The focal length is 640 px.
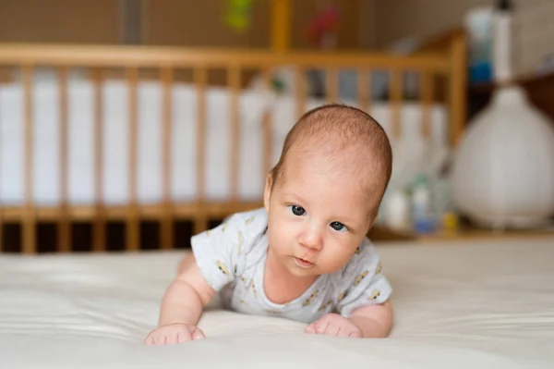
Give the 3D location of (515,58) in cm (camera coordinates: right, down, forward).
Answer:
(100, -53, 268)

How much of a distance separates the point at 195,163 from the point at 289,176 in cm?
165

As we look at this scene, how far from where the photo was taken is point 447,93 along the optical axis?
2.67 meters

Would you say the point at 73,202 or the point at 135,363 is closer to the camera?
the point at 135,363

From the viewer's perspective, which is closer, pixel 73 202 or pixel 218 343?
pixel 218 343

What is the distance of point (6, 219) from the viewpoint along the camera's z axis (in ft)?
7.47

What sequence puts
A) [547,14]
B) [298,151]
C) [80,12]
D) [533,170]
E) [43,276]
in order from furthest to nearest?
[80,12] → [547,14] → [533,170] → [43,276] → [298,151]

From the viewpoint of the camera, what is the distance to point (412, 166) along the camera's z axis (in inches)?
96.1

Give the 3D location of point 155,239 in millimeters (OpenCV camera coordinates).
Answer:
(-602, 275, 3158)

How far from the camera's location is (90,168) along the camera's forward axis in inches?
88.2

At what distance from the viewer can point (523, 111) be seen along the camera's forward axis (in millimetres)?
2117

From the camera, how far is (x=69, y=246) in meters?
2.45

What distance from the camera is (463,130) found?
8.68 ft

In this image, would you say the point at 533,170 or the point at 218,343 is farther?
the point at 533,170

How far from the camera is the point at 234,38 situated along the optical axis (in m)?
4.77

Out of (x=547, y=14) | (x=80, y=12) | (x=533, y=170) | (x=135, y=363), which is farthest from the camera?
(x=80, y=12)

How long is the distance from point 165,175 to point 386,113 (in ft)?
3.11

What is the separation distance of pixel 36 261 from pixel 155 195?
107 cm

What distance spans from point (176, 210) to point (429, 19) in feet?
8.09

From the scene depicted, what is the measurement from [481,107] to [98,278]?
2.48 metres

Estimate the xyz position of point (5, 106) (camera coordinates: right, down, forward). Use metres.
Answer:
(-0.96, -0.27, 2.24)

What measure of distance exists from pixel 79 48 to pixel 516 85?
1.69m

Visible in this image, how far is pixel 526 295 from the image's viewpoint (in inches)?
36.6
